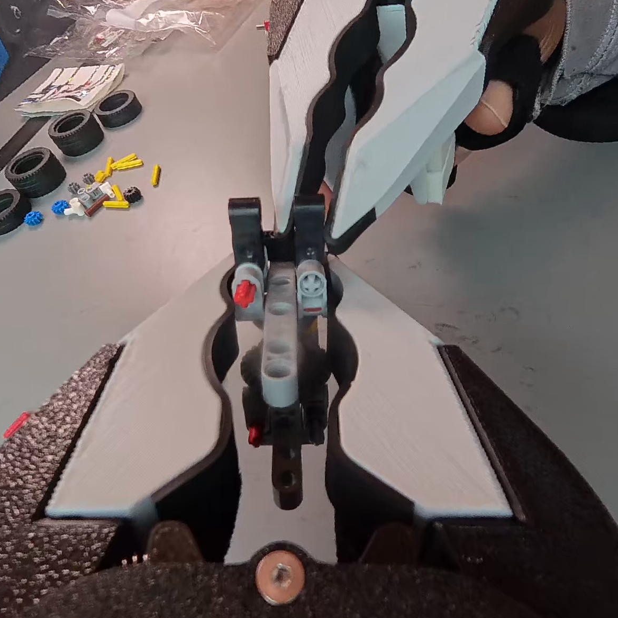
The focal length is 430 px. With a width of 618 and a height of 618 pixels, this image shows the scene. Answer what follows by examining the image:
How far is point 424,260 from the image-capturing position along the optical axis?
0.25 m

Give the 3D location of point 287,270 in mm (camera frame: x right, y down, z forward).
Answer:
(-6, -11, 120)

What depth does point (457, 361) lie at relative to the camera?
93 millimetres

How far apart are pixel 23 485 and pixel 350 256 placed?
0.21 metres

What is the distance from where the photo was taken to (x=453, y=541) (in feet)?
0.20

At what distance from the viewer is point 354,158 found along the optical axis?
0.11 metres

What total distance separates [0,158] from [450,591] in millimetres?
522

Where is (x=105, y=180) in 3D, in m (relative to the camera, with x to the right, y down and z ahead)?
(-0.175, -0.111, 0.357)

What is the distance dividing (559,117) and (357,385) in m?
0.27

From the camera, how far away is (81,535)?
59 millimetres

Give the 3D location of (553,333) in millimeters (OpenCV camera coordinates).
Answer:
(116, 11, 209)

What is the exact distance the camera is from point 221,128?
36.5cm

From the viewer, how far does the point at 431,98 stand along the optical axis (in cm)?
11.2

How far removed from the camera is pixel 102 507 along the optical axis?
6.2 centimetres

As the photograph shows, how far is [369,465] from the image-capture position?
0.07 m
